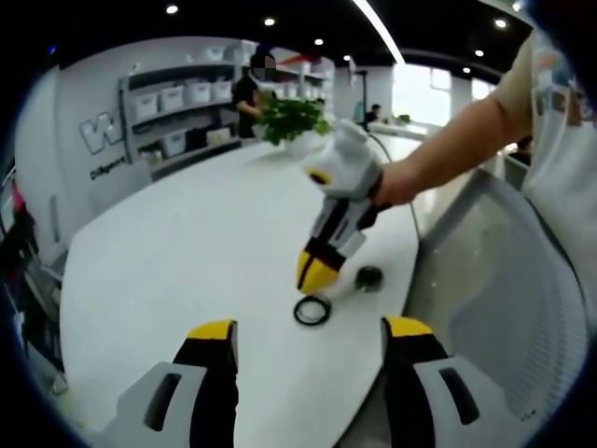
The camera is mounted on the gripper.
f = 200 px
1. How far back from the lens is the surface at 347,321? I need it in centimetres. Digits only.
22.8
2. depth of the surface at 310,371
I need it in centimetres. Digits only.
17.6
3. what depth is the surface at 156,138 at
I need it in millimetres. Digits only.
1702
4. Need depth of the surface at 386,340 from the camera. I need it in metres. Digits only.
0.086
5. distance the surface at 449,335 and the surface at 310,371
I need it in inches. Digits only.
7.1
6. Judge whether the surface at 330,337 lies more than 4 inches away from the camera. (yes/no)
Yes
